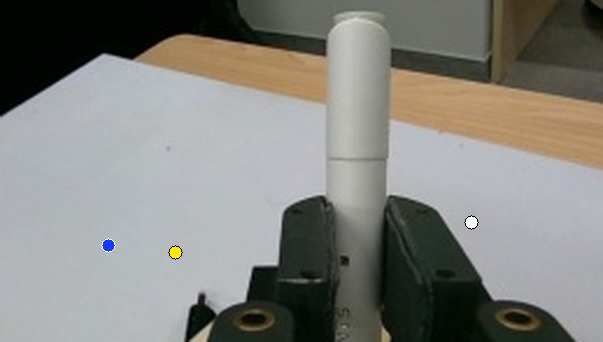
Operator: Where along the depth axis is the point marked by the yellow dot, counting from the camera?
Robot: 304mm
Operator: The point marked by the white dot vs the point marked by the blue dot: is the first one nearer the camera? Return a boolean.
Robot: True
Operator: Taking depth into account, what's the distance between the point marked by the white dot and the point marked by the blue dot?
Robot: 221mm
